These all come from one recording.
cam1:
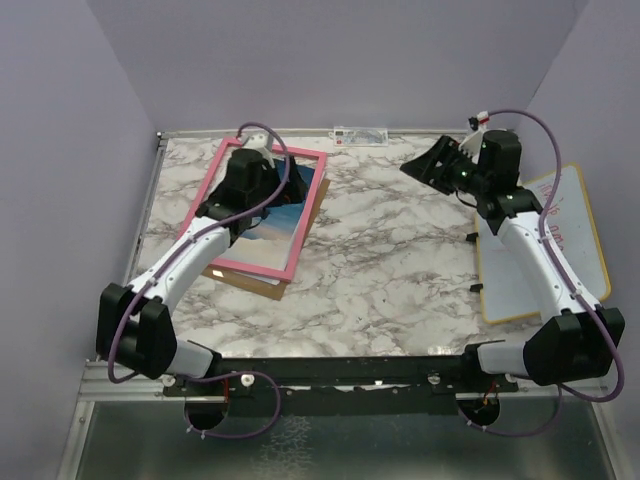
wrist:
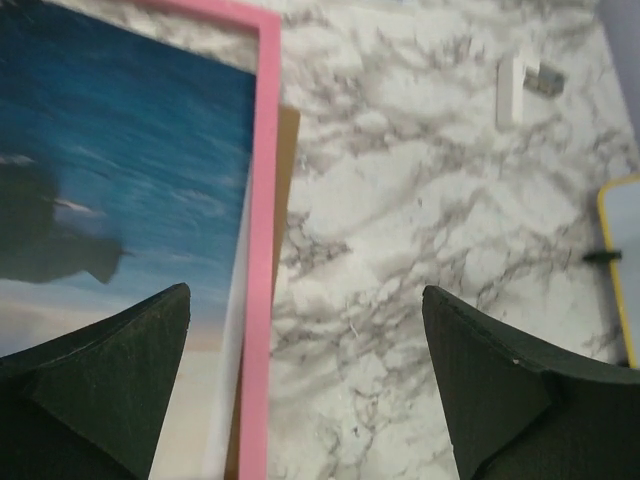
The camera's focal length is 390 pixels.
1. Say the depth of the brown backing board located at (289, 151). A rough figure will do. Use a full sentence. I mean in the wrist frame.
The camera is separated from the brown backing board located at (289, 151) by 0.38 m.
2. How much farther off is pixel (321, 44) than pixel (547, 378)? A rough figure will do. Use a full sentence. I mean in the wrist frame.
The depth gap between pixel (547, 378) and the farther pixel (321, 44) is 0.36 m.
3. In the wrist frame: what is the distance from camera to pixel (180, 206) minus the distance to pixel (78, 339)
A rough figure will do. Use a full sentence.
Behind pixel (78, 339), at a greater camera distance, sits pixel (180, 206), by 0.24 m.
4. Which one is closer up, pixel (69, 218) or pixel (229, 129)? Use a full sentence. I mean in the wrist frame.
Weighing pixel (69, 218) against pixel (229, 129) for camera distance, the nearer is pixel (69, 218).
